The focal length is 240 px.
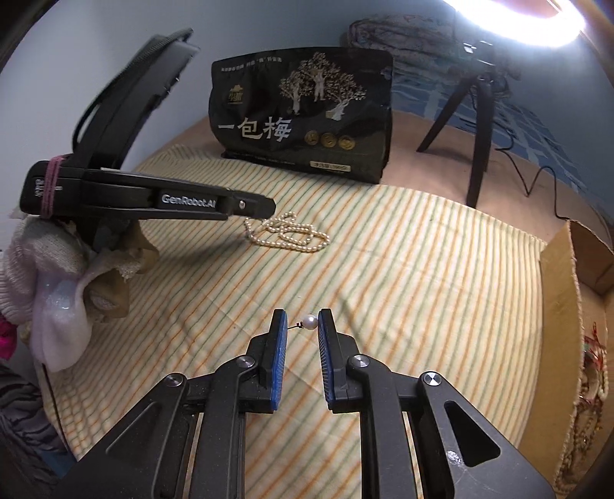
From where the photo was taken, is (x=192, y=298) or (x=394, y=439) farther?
(x=192, y=298)

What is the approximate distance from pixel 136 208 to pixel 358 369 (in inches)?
4.20

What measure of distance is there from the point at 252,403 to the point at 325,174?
0.836ft

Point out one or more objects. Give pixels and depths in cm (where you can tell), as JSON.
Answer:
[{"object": "single pearl earring", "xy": [309, 321], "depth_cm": 12.5}, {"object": "black tripod", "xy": [481, 127], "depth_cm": 17.6}, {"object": "cardboard box", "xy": [564, 292]}]

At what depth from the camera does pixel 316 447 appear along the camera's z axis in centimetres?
11.2

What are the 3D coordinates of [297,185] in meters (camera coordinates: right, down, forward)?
(-0.006, -0.079, 0.259)

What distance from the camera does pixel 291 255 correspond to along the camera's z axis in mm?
202

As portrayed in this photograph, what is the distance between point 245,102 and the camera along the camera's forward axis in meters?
0.244

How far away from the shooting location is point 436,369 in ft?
0.427

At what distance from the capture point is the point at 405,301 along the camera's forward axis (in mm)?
165

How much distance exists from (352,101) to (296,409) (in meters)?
0.266

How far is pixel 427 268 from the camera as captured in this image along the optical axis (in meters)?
0.179

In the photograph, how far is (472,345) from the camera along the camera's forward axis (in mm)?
134

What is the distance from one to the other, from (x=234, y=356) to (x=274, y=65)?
0.288 m

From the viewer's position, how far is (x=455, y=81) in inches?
23.81

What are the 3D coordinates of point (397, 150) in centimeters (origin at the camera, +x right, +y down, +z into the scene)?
(13.9, -15.2, 29.9)

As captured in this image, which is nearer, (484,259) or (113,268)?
(113,268)

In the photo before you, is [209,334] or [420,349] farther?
[209,334]
